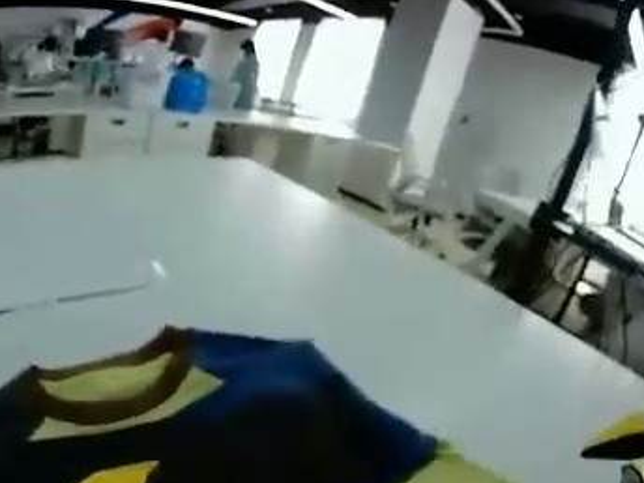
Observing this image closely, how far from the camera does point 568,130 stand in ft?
11.517

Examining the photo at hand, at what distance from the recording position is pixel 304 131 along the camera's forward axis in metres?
2.798

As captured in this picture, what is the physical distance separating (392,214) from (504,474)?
125.52 inches

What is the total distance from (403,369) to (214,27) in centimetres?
665.7

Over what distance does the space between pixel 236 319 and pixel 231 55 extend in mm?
6080

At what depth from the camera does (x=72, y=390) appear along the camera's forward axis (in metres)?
0.217

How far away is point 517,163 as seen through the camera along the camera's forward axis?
12.843ft

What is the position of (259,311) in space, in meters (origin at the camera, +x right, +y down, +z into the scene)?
(-0.061, 0.065, 0.373)

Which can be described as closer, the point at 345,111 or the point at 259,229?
the point at 259,229

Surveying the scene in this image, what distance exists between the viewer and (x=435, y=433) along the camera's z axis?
25.9 centimetres

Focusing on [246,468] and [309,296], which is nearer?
[246,468]

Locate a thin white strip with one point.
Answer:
[29,302]

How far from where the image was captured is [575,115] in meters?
3.446

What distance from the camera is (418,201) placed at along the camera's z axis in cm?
325.6

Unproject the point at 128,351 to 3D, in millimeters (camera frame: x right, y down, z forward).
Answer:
(-154, 77, 275)

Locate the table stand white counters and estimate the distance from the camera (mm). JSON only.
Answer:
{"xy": [113, 130], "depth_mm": 1893}

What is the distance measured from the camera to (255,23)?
5854mm

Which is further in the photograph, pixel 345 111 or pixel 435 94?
pixel 345 111

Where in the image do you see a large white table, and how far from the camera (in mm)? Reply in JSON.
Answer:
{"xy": [392, 302], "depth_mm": 453}

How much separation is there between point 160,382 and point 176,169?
0.650m
